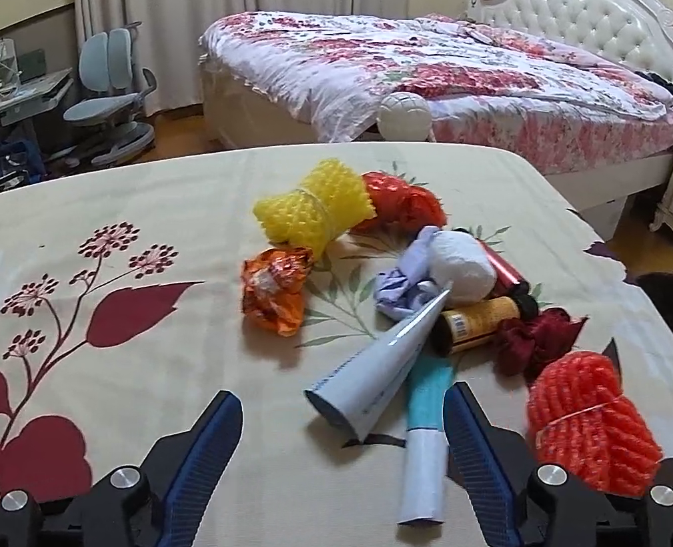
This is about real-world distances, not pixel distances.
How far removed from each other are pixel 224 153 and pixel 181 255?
20.5 centimetres

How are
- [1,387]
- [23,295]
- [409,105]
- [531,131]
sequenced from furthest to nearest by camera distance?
[531,131], [409,105], [23,295], [1,387]

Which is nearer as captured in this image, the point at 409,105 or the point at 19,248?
the point at 19,248

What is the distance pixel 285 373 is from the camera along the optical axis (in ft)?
0.71

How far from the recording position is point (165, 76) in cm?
249.4

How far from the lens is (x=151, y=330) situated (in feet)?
0.79

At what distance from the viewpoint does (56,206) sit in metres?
0.39

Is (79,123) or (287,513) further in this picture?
(79,123)

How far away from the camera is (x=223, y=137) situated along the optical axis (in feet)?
6.80

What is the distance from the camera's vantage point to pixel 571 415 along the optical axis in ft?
0.49

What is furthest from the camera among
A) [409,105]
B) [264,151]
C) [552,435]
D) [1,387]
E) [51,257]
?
[409,105]

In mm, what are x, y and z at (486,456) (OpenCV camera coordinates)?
(34, 41, 82)

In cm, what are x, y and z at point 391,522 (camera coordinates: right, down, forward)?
(2.4, 10.7, 15.3)

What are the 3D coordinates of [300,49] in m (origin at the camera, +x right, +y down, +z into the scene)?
(-0.109, -0.679, 1.107)

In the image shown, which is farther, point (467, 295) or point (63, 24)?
point (63, 24)

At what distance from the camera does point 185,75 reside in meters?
2.56

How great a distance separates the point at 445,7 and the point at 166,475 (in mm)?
3730

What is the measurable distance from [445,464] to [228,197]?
0.992ft

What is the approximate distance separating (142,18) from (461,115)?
2529 millimetres

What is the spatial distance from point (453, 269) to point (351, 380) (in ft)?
0.28

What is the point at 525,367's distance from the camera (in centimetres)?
21.8

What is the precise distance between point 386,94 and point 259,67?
0.58 meters

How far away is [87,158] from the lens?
209.8cm
